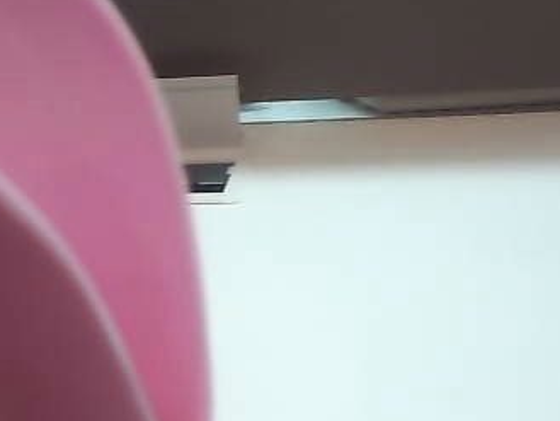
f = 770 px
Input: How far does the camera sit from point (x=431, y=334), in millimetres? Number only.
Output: 370
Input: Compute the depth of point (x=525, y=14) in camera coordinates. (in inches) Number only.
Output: 23.6
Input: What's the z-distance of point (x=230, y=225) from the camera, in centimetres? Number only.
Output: 49.0
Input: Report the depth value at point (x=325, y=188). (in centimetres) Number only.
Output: 53.4
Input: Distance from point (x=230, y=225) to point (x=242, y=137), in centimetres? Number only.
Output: 16.0
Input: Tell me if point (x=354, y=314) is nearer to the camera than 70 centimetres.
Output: Yes
